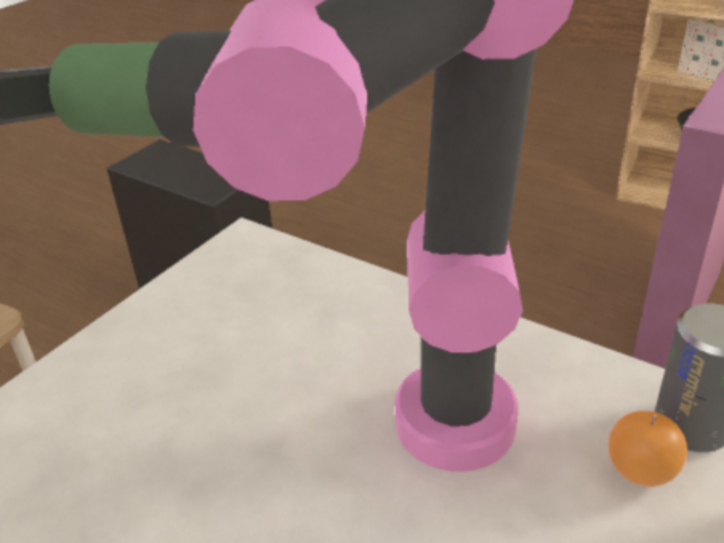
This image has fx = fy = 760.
In this image, is the spot at pixel (x=530, y=178) over 14 feet away from the camera? True or false?
Answer:
false
Compare the depth of the spot at pixel (x=72, y=258) and the can at (x=708, y=374); which is closer to the camera?
Answer:
the can at (x=708, y=374)
Distance of the spot at pixel (x=213, y=157) from camera < 2 feet? True or false?
Answer:
true
Judging from the image, how far is the spot at pixel (x=644, y=143) from the spot at pixel (x=705, y=415) (feet)?
Answer:
6.4 feet
Which one's further back, the spot at pixel (x=705, y=415) or the spot at pixel (x=361, y=160)?
Answer:
the spot at pixel (x=361, y=160)
Please report the distance between the lens and the spot at pixel (x=644, y=143). (in feet)
Answer:
7.9 feet
The spot at pixel (x=362, y=92) is less than 0.7 feet from camera, true? True or false?
Answer:
false
